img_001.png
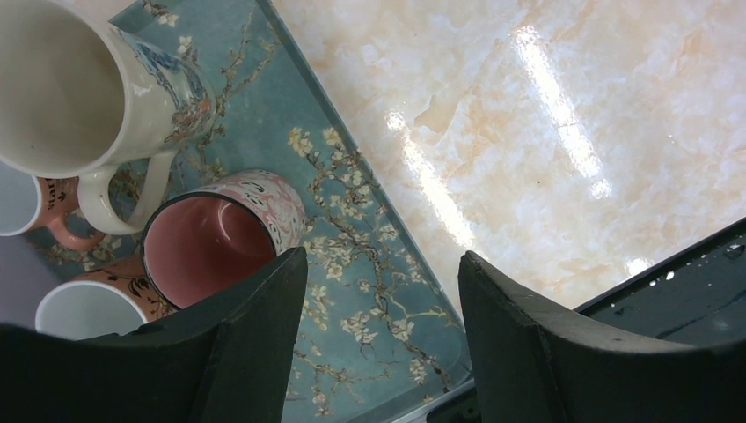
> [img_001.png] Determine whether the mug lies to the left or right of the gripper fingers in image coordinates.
Left
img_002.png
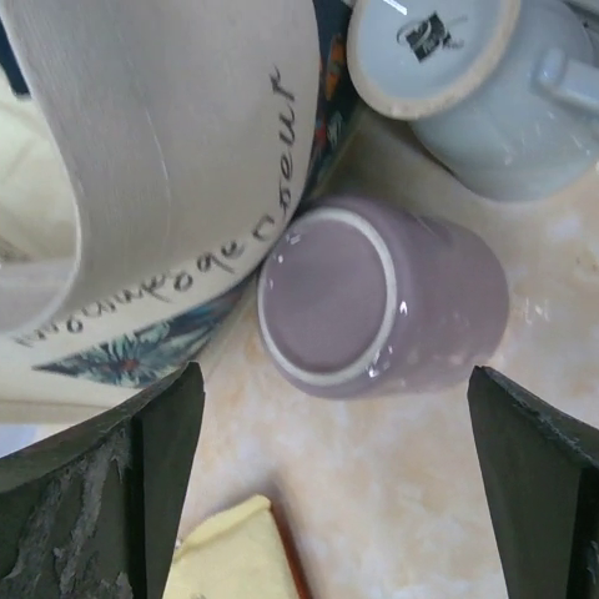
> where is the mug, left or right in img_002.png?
Right
